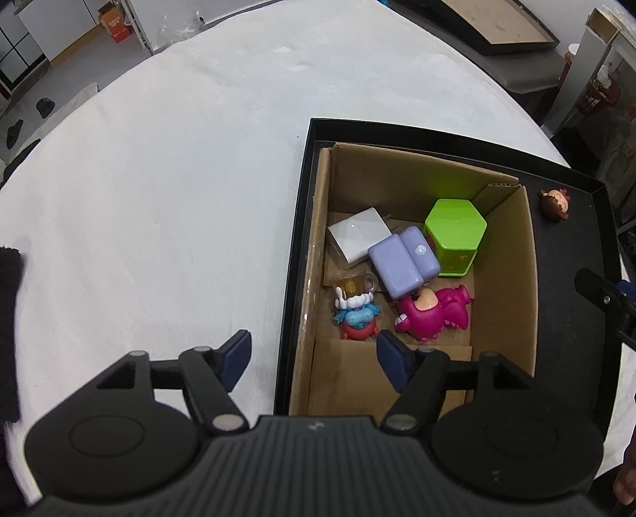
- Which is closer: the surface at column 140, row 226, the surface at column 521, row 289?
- the surface at column 521, row 289
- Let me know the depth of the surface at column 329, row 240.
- 235 millimetres
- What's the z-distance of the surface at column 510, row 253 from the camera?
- 180 millimetres
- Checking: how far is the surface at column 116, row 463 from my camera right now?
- 38 millimetres
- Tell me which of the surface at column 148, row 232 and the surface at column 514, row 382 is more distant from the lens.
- the surface at column 148, row 232
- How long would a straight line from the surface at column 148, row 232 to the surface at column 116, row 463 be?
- 281 millimetres
